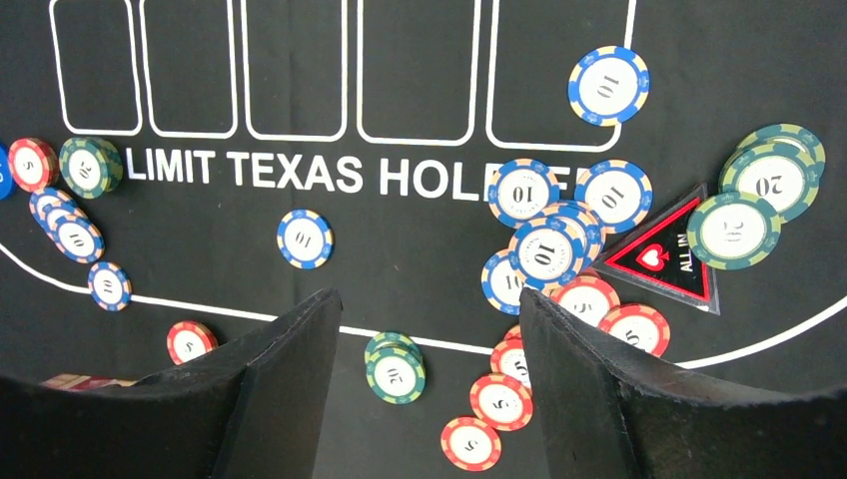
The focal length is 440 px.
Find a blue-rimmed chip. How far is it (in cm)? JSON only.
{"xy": [304, 232], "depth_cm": 28.4}
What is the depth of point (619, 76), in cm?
22.2
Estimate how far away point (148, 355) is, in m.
0.345
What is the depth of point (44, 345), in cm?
37.3
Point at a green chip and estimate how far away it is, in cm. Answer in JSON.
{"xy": [733, 224], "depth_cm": 20.9}
